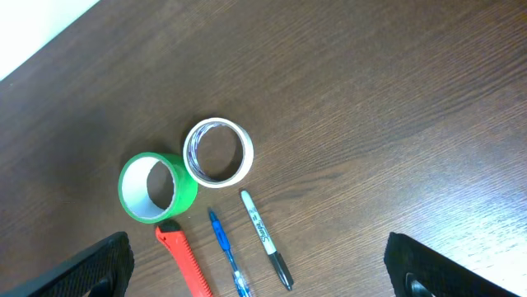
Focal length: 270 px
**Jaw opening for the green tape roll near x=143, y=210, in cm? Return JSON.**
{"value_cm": 9.2}

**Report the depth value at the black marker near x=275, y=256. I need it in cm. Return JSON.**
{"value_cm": 33.6}

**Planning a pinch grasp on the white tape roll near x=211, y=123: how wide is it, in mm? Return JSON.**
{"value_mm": 93}

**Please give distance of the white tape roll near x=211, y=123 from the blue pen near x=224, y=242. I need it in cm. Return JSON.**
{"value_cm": 15.9}

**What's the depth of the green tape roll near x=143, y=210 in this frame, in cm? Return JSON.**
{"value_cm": 35.5}

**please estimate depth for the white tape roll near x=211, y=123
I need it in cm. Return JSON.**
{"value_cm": 35.4}

